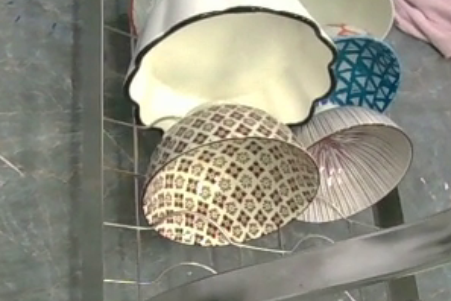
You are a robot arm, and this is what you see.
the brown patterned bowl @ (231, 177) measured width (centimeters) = 11.1
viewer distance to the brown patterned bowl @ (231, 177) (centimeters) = 40.6
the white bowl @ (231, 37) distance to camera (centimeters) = 38.2
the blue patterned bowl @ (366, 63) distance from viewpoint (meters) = 0.466
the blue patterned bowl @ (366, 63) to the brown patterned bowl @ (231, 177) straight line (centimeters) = 15.4
